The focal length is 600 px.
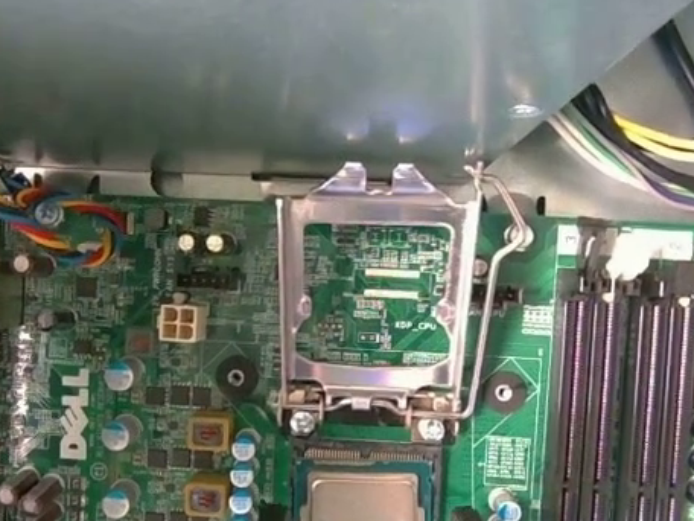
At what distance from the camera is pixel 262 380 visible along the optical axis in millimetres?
167

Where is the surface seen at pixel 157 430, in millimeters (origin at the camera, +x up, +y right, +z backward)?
(-48, -54, -166)

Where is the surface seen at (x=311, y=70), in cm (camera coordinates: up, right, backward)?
(2.7, -0.5, -8.7)

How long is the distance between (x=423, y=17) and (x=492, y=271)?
9.1 centimetres

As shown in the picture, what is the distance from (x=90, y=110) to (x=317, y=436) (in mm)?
102

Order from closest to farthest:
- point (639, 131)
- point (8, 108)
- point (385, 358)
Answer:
point (8, 108), point (639, 131), point (385, 358)

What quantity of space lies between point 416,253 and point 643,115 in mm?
80

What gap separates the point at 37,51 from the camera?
0.084 meters

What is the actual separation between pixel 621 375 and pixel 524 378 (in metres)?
0.026

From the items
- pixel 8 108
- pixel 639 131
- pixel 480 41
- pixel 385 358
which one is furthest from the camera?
pixel 385 358

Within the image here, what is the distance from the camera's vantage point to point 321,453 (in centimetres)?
16.2

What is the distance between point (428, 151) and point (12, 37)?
3.28 inches

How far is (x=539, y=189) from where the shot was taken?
0.178m

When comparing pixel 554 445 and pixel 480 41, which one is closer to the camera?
pixel 480 41

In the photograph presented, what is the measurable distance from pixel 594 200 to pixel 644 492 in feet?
0.270

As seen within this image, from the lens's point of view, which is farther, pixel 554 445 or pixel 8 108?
pixel 554 445

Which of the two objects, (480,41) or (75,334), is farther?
(75,334)

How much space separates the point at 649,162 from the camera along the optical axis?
15.6 cm

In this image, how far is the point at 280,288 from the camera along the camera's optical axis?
14.8cm

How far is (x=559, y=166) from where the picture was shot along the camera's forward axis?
0.178 meters

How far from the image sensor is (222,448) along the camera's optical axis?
0.520ft

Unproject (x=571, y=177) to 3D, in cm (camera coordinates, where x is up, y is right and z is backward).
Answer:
(2.4, 6.5, -17.7)

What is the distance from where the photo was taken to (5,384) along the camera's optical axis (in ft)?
0.544
